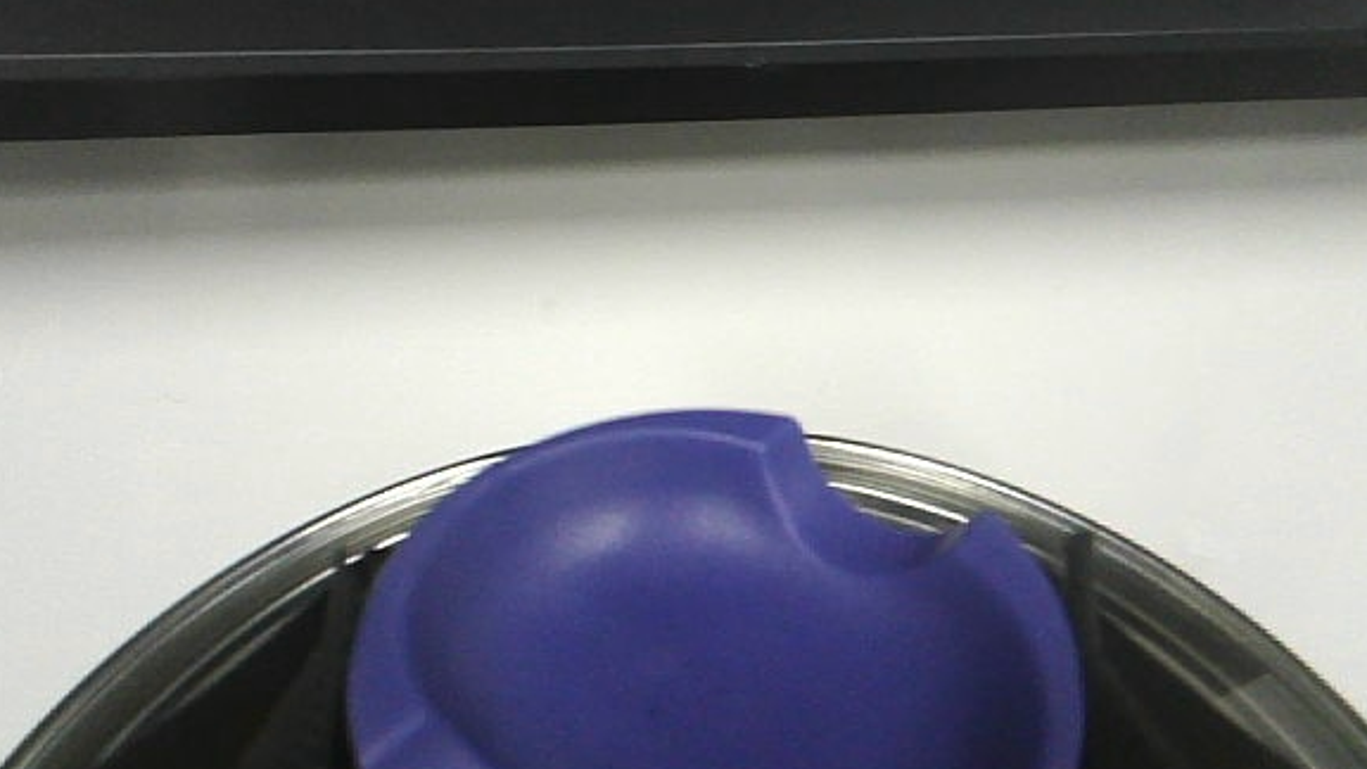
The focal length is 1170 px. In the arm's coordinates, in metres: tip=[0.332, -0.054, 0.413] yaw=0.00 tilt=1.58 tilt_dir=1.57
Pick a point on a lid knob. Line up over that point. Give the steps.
Lid knob: pixel (708, 694)
Where the gripper would land: (704, 634)
Error right in the picture ≈ 0.000 m
Error up in the picture ≈ -0.013 m
Picture right, in the arm's axes = (cos(yaw), sin(yaw)) = (cos(0.00), sin(0.00)) = (1.000, 0.000)
Picture up, in the arm's axes = (-sin(yaw), cos(yaw)) = (0.000, 1.000)
Move = error right × picture right + error up × picture up = 0.000 × (1.000, 0.000) + (-0.013) × (0.000, 1.000) = (0.000, -0.013) m
Goal = tip + move = (0.332, -0.054) + (0.000, -0.013) = (0.332, -0.067) m
Length of the move = √(0.000² + (-0.013)²) = 0.013 m
Lined up before the move (within 0.02 m)? 0.013 < 0.02, so yes
